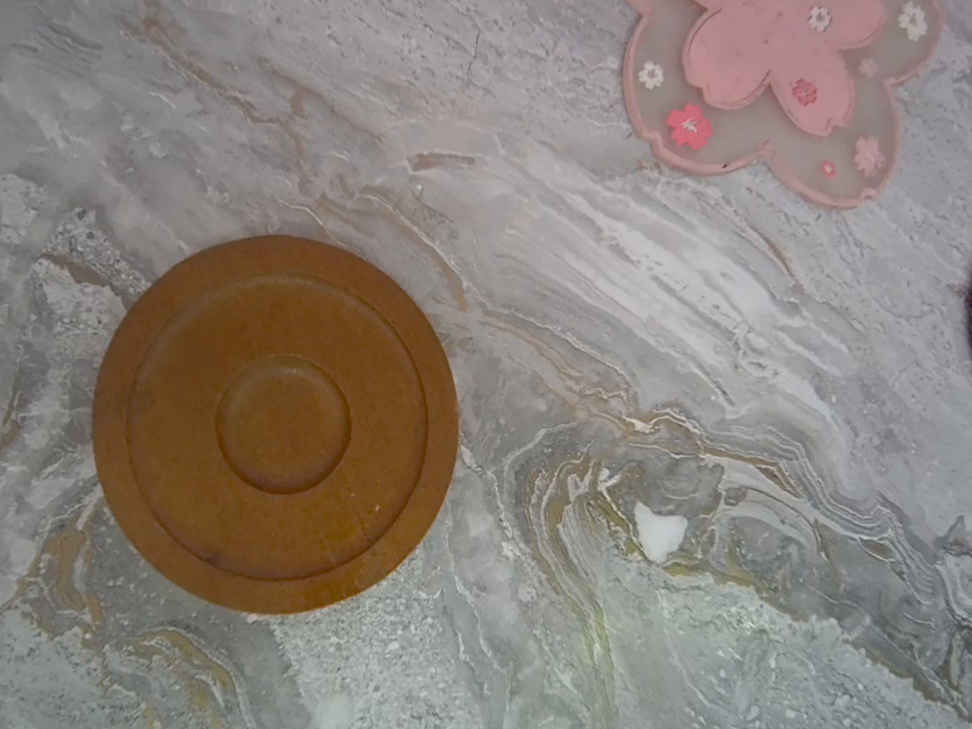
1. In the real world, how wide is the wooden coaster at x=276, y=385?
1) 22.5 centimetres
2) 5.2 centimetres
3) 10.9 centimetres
3)
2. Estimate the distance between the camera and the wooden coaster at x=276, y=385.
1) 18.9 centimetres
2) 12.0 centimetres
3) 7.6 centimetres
1)
